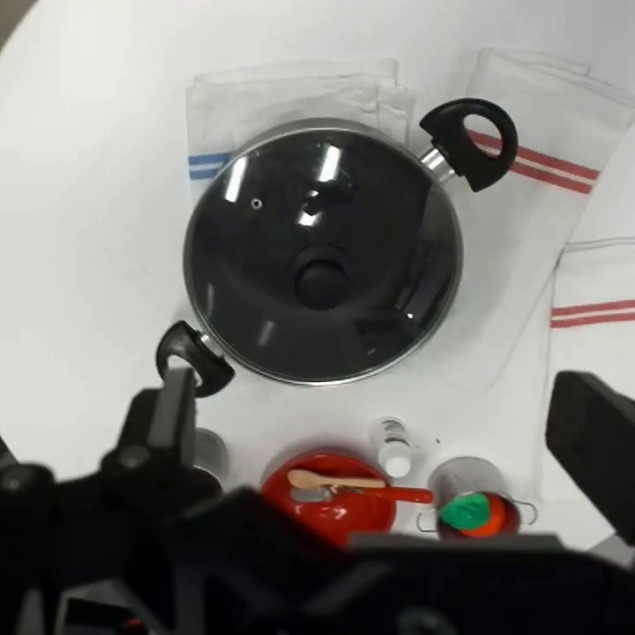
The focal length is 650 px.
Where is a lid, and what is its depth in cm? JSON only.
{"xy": [256, 265], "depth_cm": 59.7}
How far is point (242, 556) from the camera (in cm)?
8.6
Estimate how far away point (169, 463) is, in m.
0.115
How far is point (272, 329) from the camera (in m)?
0.617
